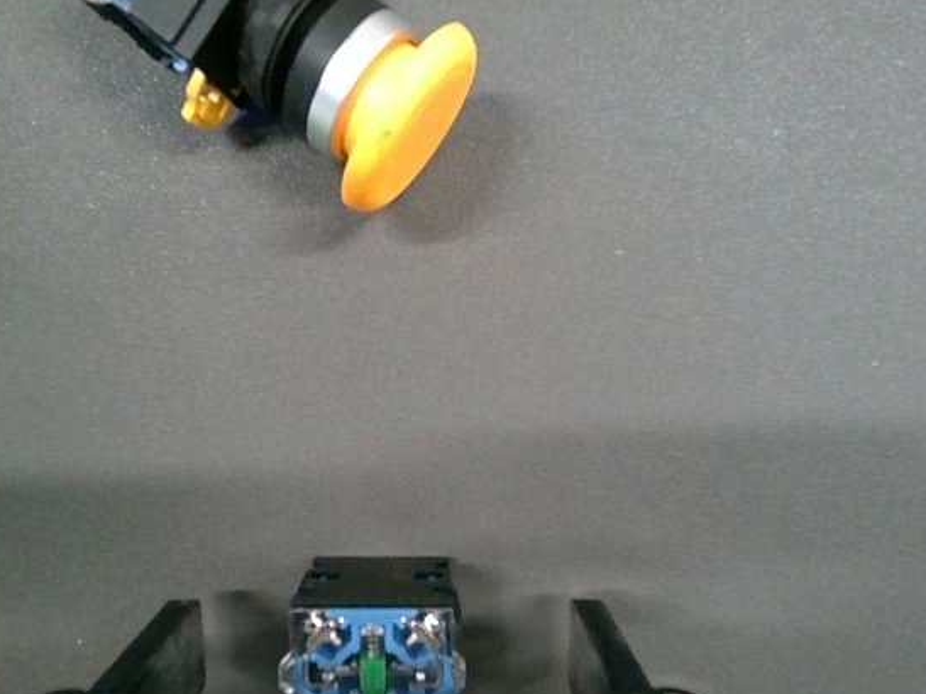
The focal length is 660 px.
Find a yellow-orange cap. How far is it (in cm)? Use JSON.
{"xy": [402, 109], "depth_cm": 11.1}
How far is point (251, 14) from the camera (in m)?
0.12
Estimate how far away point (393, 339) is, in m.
0.15
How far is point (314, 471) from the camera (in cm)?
15.4
